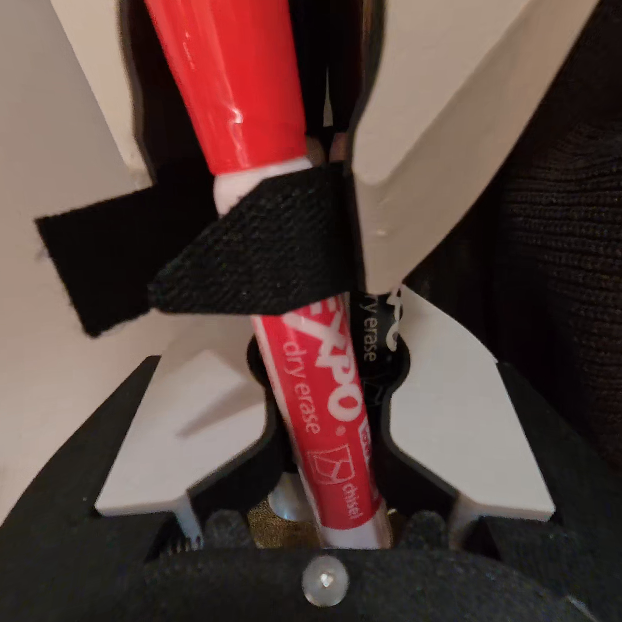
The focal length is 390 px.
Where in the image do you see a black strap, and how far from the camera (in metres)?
(259,253), 0.055 metres

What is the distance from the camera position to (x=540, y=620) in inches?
1.76

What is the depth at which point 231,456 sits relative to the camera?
70 mm

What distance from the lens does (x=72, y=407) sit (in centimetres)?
15.5

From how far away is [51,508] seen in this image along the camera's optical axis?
0.210 feet

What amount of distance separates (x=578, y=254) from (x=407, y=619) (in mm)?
163

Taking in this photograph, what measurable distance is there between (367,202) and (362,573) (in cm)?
4.8

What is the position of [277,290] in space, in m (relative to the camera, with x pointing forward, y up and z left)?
(0.058, 0.003, 0.005)

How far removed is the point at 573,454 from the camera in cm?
6.8

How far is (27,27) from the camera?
12.4 centimetres

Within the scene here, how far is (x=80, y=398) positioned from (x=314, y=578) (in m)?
0.136

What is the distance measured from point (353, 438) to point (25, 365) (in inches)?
5.21

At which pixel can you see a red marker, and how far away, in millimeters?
[219,52], 51 millimeters

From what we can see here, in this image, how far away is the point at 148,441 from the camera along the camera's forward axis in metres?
0.074

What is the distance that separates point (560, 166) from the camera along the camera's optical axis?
0.565 ft

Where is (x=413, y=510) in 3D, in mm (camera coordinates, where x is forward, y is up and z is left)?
(71, -37, -19)
